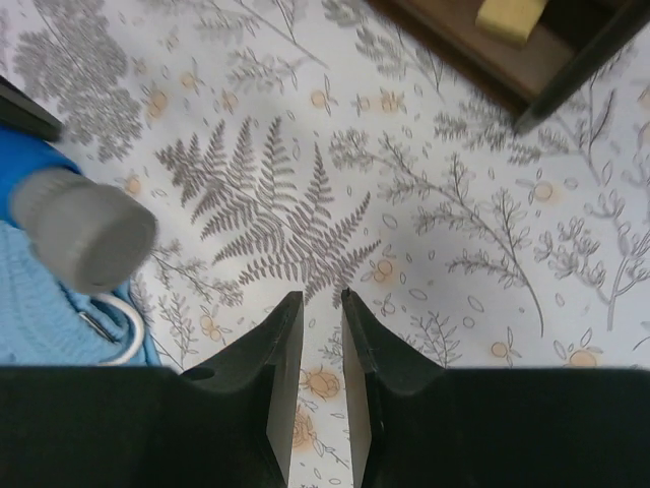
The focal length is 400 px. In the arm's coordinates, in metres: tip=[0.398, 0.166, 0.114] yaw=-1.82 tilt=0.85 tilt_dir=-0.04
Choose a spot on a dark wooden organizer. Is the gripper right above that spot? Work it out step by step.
Dark wooden organizer: at (579, 35)
Where the gripper would land: (359, 274)
Offset right in the image ≈ 0.098 m
Offset up in the image ≈ 0.104 m
Image right, in the arm's axes = (cos(yaw), sin(yaw)) = (cos(-1.82), sin(-1.82)) = (-0.247, -0.969)
Image up, in the arm's axes = (-sin(yaw), cos(yaw)) = (0.969, -0.247)
Move = offset right × image right + offset up × image up = 0.098 × (-0.247, -0.969) + 0.104 × (0.969, -0.247) = (0.077, -0.121) m
Target = tip + move = (0.398, 0.166) + (0.077, -0.121) = (0.475, 0.045) m
Distance to move = √(0.077² + (-0.121)²) = 0.143 m
Lined up (within 0.02 m)? 0.143 ≥ 0.02, so no
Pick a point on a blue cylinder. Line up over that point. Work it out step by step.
Blue cylinder: at (25, 155)
Where the gripper would land: (359, 274)
Offset right in the image ≈ -0.086 m
Offset up in the image ≈ 0.050 m
Image right, in the arm's axes = (cos(yaw), sin(yaw)) = (cos(-1.82), sin(-1.82)) = (-0.247, -0.969)
Image up, in the arm's axes = (-sin(yaw), cos(yaw)) = (0.969, -0.247)
Move = offset right × image right + offset up × image up = -0.086 × (-0.247, -0.969) + 0.050 × (0.969, -0.247) = (0.070, 0.071) m
Target = tip + move = (0.398, 0.166) + (0.070, 0.071) = (0.468, 0.237) m
Distance to move = √(0.070² + 0.071²) = 0.100 m
Lined up to begin with (within 0.02 m)? 0.100 ≥ 0.02, so no
